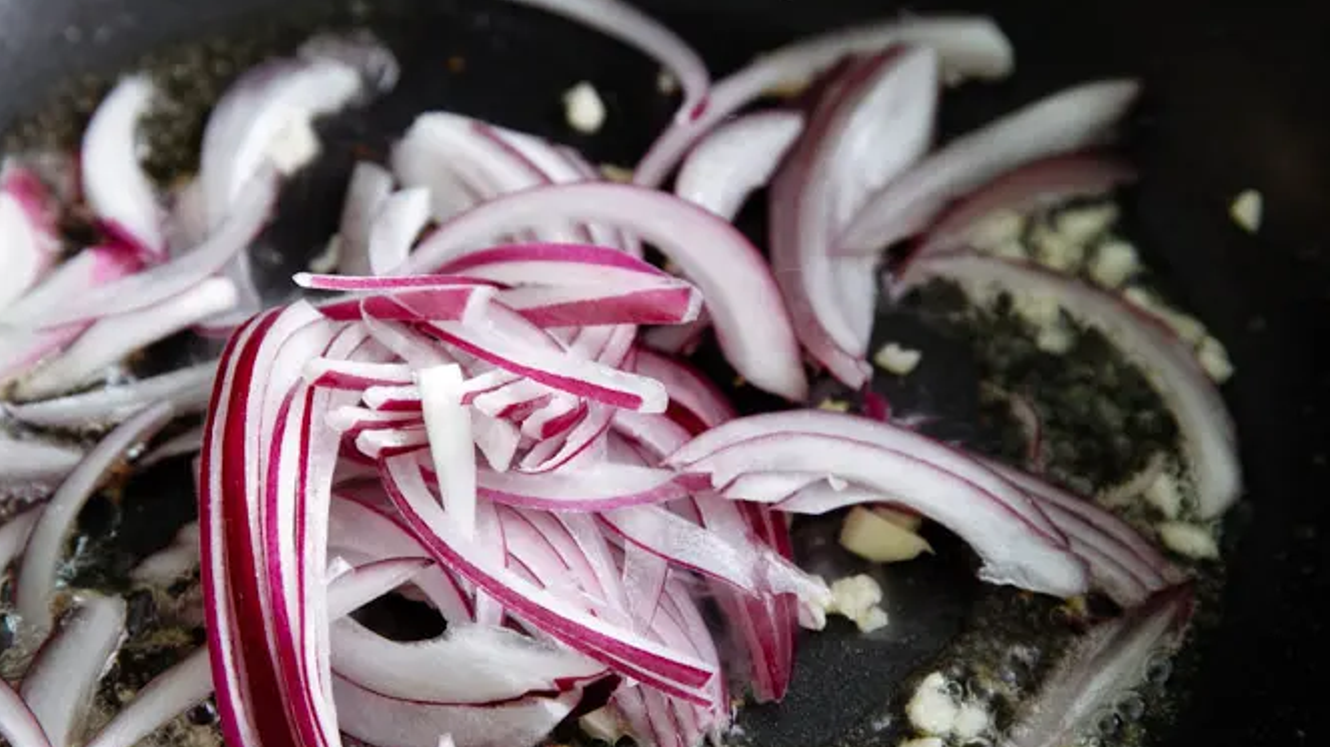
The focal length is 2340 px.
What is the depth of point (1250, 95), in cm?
32.6
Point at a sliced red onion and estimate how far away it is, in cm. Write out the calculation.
Pixel: (902, 479)
Endpoints: (702, 435), (1086, 575)
Span in pixels = √((1086 − 702)² + (575 − 435)²) = 409 px
Real span ≈ 4.9 cm
Distance = focal length × real span ÷ span in pixels = 2340 × 4.9 ÷ 409 = 28.0 cm
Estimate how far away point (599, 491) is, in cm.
27.6
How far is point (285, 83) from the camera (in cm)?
33.0
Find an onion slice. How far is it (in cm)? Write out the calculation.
Pixel: (670, 235)
Endpoints: (473, 207), (794, 331)
Span in pixels = √((794 − 473)² + (331 − 207)²) = 344 px
Real span ≈ 4.4 cm
Distance = focal length × real span ÷ span in pixels = 2340 × 4.4 ÷ 344 = 29.9 cm
